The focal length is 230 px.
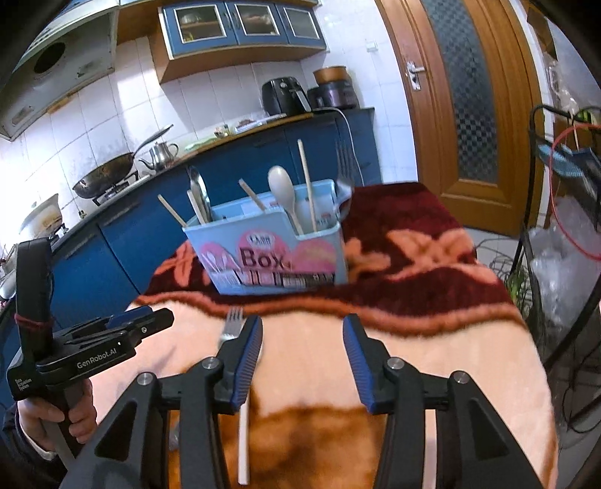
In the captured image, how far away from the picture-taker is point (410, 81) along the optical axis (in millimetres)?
894

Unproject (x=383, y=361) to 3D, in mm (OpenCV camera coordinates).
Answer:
(31, 38, 78)

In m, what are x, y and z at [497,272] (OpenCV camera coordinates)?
(1.021, 0.058, 0.872)

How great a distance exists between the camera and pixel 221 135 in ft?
3.316

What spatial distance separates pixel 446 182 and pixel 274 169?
132.6 centimetres

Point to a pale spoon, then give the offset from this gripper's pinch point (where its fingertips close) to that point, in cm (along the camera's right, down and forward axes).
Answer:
(282,187), offset (-2.4, -12.4, 13.6)

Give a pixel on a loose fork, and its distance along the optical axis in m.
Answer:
[232,323], 0.252 m

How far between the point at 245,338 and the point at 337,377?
114mm

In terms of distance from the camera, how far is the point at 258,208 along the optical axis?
0.292 metres

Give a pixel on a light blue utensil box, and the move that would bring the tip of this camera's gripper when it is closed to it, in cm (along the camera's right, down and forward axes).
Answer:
(271, 256), offset (-3.5, -4.2, 12.7)

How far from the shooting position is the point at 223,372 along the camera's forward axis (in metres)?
0.075

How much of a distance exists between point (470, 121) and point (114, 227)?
1702mm

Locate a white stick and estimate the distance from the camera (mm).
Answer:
(243,443), 134 mm

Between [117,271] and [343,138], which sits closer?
[117,271]

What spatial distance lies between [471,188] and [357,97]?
94.8 centimetres

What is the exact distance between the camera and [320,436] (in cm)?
13.3

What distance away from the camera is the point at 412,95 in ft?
3.087

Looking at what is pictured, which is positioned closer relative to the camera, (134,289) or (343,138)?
(134,289)

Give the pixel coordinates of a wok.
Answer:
[105, 176]

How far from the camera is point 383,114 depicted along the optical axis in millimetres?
1233

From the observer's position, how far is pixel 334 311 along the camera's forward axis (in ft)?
0.771

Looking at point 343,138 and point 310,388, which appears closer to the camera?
point 310,388
